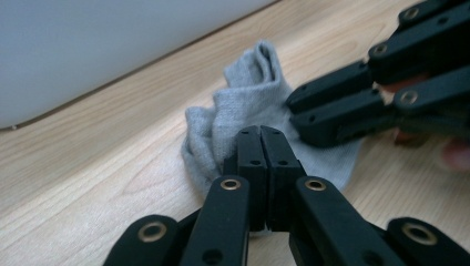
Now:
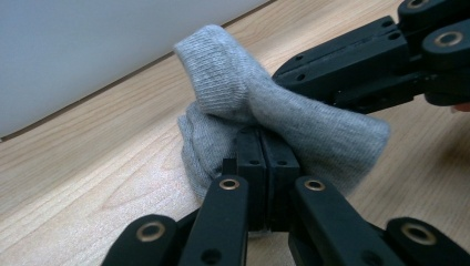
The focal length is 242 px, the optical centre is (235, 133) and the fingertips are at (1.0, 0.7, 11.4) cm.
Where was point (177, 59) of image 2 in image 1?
[187, 54]
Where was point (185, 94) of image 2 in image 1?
[196, 88]
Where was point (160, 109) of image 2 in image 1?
[173, 101]
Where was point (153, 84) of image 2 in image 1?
[165, 77]
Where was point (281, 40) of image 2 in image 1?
[284, 40]
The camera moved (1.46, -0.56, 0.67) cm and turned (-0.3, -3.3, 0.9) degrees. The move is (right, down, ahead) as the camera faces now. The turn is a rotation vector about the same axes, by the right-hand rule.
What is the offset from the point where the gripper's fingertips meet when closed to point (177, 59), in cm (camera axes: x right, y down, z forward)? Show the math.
In image 1: (187, 54)
Lens distortion: small
With the camera's turn undone = (187, 54) rotated by (0.3, 3.3, -0.9) degrees = (200, 54)
Disparity in x = 200 - 177 = 23 px
Pixels from centre = 200 - 235 = -35 px
Depth = (focal length × move right - pixels from centre × move ahead) / disparity = (242 × 1.46 - (-35) × 0.67) / 23 = (353.32 - (-23.45)) / 23 = 376.77 / 23 = 16.4 cm
Right of the camera = (x - centre x) × depth / focal length = (177 - 235) × 16.4 / 242 = -3.9 cm
Down from the camera = (y - centre y) × depth / focal length = (59 - 133) × 16.4 / 242 = -5.0 cm
Offset = (right, down, depth) - fingertips = (-3.9, -5.0, 16.4) - (1.0, 0.7, 11.4) = (-4.9, -5.7, 5.0) cm
Between the fingers? no
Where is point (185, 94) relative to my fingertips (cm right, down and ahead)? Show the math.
In image 1: (196, 88)
Lens distortion: small
With the camera's turn undone = (196, 88) rotated by (0.3, 3.3, -0.9) degrees = (209, 88)
Disparity in x = 209 - 185 = 24 px
Pixels from centre = 209 - 235 = -26 px
Depth = (focal length × move right - pixels from centre × move ahead) / disparity = (242 × 1.46 - (-26) × 0.67) / 24 = (353.32 - (-17.42)) / 24 = 370.74 / 24 = 15.4 cm
Right of the camera = (x - centre x) × depth / focal length = (185 - 235) × 15.4 / 242 = -3.2 cm
Down from the camera = (y - centre y) × depth / focal length = (94 - 133) × 15.4 / 242 = -2.5 cm
Offset = (right, down, depth) - fingertips = (-3.2, -2.5, 15.4) - (1.0, 0.7, 11.4) = (-4.2, -3.2, 4.0) cm
Between the fingers? no
